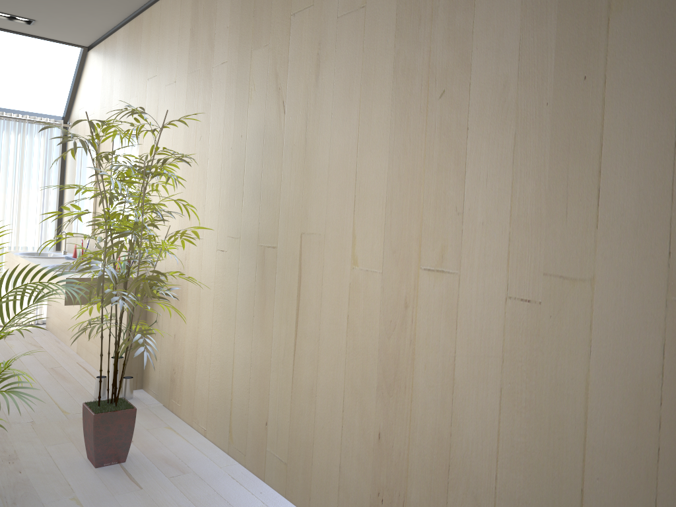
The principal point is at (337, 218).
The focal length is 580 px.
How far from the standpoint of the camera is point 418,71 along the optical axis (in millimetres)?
2054

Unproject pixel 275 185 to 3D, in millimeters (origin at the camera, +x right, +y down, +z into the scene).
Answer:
(-296, -158, 2771)

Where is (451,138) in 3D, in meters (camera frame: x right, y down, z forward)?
(0.37, -0.26, 1.92)

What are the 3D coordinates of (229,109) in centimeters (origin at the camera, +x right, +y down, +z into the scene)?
(-59, -59, 319)

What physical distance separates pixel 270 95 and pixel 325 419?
1.52m

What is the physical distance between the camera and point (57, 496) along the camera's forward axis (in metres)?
2.47

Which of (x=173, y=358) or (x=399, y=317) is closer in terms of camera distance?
(x=399, y=317)

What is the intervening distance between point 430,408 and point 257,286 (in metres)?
1.20

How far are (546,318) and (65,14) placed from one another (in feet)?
14.9

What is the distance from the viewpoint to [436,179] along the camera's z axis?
196cm

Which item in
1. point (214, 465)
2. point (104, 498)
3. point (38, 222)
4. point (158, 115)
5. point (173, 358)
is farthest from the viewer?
point (38, 222)

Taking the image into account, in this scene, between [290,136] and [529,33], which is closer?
[529,33]

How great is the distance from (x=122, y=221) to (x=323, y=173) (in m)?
0.93

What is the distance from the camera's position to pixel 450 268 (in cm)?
189

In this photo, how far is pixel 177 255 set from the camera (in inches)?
144

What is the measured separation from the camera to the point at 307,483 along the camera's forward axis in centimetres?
245

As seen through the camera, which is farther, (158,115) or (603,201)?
(158,115)

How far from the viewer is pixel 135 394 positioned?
3.90 meters

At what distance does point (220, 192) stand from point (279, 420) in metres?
1.26

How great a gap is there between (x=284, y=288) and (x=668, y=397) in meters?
1.66

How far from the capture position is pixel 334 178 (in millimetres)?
2408

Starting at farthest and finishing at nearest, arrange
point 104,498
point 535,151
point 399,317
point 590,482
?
point 104,498 > point 399,317 > point 535,151 > point 590,482

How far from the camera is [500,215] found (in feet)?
5.74
